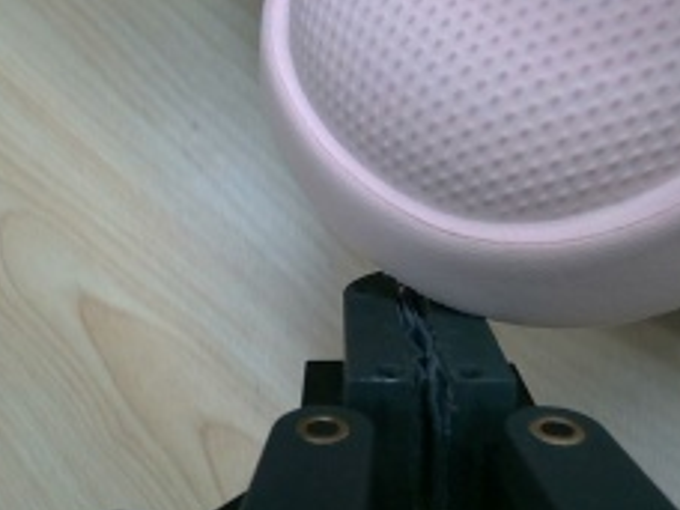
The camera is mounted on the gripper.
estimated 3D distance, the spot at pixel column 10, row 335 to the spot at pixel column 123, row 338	3.5 centimetres.
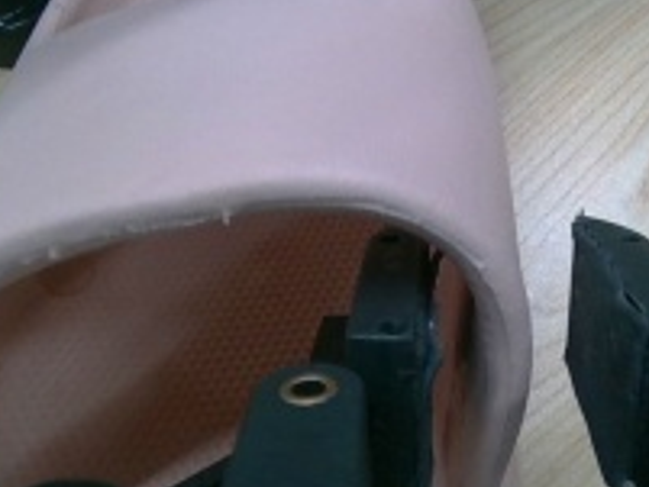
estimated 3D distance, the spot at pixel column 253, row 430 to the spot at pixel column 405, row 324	1.9 centimetres.
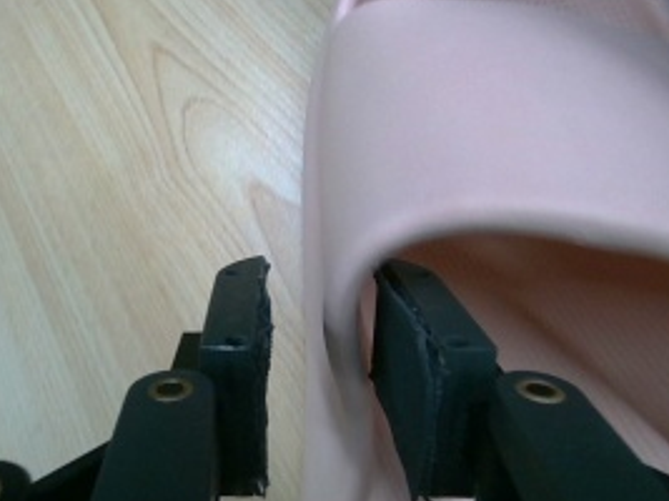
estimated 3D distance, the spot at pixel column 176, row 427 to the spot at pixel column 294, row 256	10.4 centimetres.
